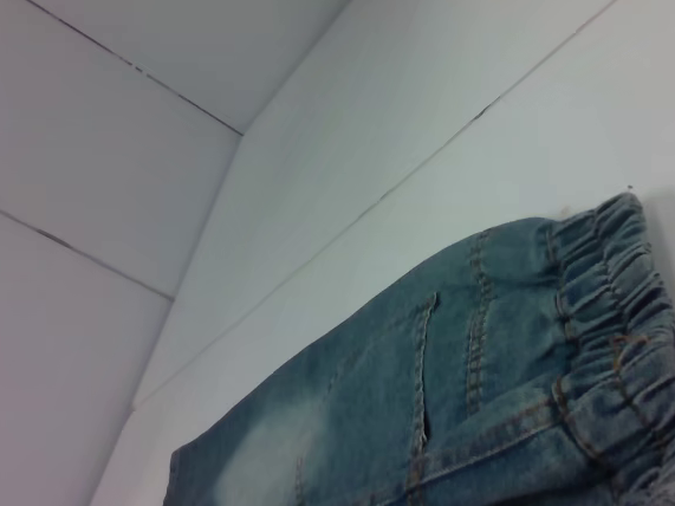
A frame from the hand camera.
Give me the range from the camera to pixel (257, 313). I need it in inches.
~28.1 inches

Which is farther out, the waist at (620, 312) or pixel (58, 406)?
Pixel (58, 406)

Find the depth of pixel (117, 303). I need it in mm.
~1031 millimeters

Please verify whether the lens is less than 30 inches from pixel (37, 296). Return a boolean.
False

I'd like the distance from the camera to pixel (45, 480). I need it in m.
~0.890 meters

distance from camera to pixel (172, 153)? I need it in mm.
~1187 millimeters

